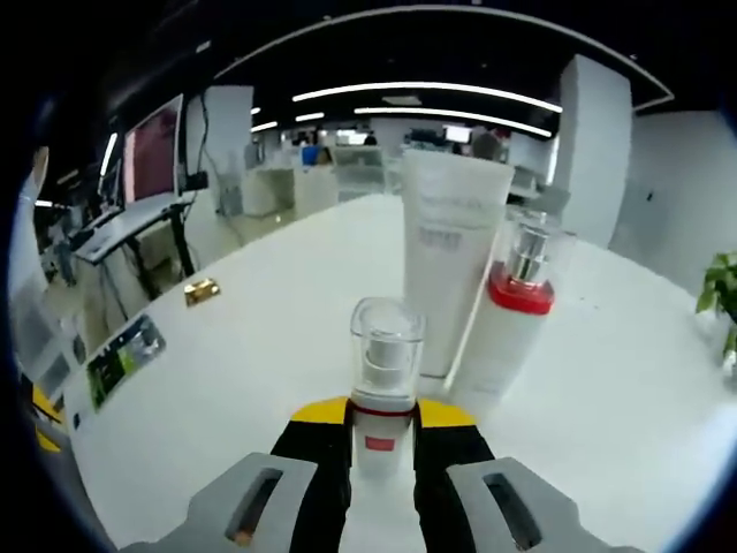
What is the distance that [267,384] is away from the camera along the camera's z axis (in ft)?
0.647

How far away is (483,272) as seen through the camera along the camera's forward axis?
0.133 metres

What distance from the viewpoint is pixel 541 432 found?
0.157 m

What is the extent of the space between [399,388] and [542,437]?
17.5cm

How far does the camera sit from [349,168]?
66.88 inches

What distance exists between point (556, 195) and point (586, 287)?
1561 mm

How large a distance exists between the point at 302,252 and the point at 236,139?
4.145m

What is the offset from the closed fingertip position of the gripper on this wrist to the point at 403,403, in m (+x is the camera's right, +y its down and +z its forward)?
(-0.003, -0.009, -0.037)

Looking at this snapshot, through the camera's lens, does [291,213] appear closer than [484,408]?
No

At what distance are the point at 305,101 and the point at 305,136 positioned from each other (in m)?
0.751

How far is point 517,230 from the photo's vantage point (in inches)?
4.35

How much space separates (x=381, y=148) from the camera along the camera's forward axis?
4.944ft

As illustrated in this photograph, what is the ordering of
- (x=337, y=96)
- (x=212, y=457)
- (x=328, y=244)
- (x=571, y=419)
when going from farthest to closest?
(x=337, y=96)
(x=328, y=244)
(x=571, y=419)
(x=212, y=457)

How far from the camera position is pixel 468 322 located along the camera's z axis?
0.488 ft

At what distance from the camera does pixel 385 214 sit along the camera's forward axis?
69.1cm

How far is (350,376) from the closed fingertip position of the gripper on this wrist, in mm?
102

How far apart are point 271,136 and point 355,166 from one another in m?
3.279

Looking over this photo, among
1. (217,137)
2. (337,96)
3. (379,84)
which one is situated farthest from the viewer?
(337,96)

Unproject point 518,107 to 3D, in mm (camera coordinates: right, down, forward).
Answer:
(2445, -3289, 3003)

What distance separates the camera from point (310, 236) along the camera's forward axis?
517mm

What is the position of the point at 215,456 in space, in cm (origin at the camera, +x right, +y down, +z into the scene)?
(-13.4, 13.4, 12.4)

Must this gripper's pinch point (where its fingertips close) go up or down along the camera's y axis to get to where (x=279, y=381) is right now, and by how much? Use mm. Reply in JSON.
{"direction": "down", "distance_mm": 32}

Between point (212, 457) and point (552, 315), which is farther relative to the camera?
point (552, 315)

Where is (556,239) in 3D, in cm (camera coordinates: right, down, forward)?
(8.8, -2.5, 9.9)

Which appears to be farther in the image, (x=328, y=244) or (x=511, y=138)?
(x=511, y=138)

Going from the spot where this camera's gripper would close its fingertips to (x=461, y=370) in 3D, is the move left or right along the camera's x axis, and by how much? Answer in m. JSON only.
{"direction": "right", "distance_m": 0.040}

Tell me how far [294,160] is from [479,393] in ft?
10.036
